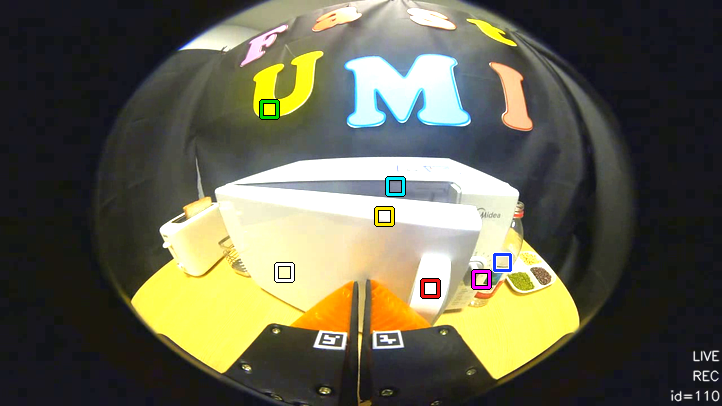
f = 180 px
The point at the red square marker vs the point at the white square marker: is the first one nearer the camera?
yes
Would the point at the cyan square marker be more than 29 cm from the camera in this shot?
no
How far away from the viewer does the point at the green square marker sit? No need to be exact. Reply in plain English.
It's roughly 50 cm from the lens.
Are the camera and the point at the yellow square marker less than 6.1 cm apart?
no
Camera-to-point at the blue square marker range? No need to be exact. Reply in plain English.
It's 19 cm away.
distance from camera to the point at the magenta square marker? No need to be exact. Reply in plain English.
20 cm from the camera.
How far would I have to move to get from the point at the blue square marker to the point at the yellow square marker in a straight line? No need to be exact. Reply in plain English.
Roughly 21 cm.
